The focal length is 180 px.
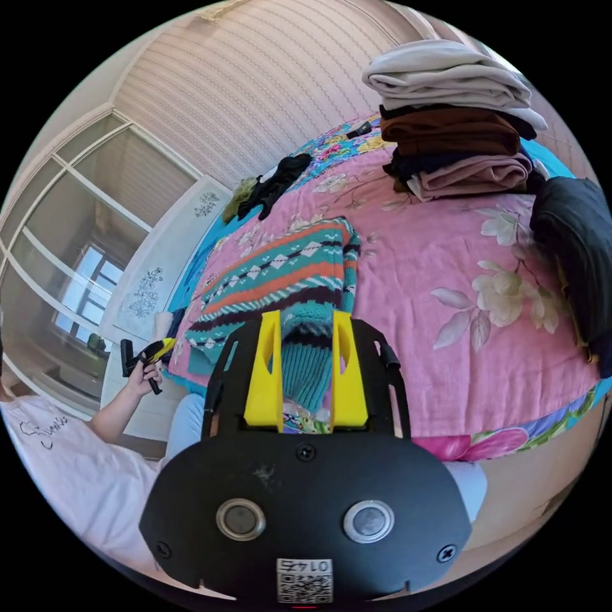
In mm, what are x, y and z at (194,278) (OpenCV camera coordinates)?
(-745, -227, 1026)

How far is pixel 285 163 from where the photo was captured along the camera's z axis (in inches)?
27.31

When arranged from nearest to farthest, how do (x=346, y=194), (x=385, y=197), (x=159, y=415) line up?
(x=385, y=197)
(x=346, y=194)
(x=159, y=415)

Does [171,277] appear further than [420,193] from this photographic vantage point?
Yes

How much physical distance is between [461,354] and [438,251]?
148mm

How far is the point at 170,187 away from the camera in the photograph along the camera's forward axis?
131.5cm

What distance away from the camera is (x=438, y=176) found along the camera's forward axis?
0.636 feet

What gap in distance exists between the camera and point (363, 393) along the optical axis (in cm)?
6.7

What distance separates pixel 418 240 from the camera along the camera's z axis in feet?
0.772

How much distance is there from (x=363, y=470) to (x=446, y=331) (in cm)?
19.6

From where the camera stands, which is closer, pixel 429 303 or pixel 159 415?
pixel 429 303

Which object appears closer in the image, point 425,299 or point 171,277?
point 425,299

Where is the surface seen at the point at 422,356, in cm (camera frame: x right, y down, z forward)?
(13.0, 4.9, 17.5)

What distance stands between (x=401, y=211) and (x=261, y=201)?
647 millimetres

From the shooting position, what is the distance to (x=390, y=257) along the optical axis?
9.97 inches

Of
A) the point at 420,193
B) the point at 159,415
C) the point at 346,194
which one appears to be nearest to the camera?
the point at 420,193

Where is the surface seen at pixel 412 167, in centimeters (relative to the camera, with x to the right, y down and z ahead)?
(19.0, -26.2, 22.5)

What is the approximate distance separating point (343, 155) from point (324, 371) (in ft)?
2.660

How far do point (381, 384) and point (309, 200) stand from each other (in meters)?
0.577

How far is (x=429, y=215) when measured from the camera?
238 millimetres

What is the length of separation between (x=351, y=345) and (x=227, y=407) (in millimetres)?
65

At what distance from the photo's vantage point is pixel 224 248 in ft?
2.661

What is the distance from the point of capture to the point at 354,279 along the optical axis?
266 millimetres
